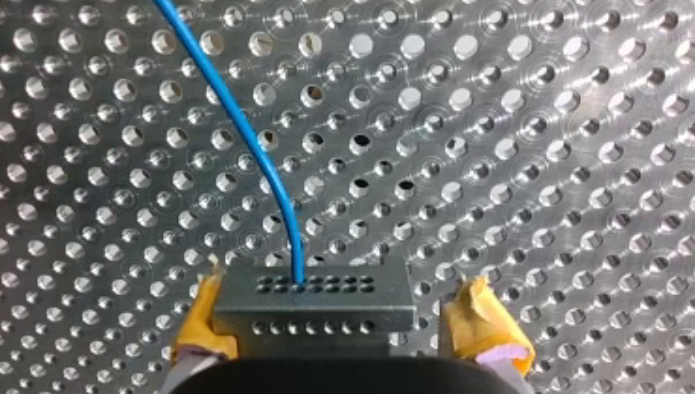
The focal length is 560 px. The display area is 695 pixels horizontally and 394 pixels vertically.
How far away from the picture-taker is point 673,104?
221mm

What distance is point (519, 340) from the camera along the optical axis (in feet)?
0.372

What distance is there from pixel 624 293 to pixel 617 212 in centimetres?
4.1

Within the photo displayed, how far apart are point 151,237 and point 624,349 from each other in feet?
0.760

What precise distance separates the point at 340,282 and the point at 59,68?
18.2cm

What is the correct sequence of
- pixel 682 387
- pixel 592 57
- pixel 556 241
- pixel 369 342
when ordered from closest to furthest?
pixel 369 342
pixel 592 57
pixel 556 241
pixel 682 387

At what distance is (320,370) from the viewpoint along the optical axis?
85 millimetres

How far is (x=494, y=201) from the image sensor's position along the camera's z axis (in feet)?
0.804

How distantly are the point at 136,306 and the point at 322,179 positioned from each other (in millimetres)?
124

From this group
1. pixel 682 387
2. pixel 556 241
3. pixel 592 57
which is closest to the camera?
pixel 592 57

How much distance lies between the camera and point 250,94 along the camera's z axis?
236 mm

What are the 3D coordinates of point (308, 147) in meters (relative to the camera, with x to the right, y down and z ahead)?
(-0.017, -0.021, 0.243)

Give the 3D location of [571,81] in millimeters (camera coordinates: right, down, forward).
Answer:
(86, -44, 221)

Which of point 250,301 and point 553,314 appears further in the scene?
point 553,314

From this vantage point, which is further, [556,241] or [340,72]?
[556,241]

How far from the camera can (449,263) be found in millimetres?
259

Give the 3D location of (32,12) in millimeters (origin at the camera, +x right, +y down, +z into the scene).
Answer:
(-128, -75, 231)

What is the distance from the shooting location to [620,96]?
0.222 m

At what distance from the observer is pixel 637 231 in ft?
0.800

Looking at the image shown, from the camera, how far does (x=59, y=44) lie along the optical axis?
235 mm

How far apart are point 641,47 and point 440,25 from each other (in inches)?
2.92

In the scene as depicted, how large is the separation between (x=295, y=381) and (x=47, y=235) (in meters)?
0.239

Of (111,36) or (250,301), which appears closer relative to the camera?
(250,301)
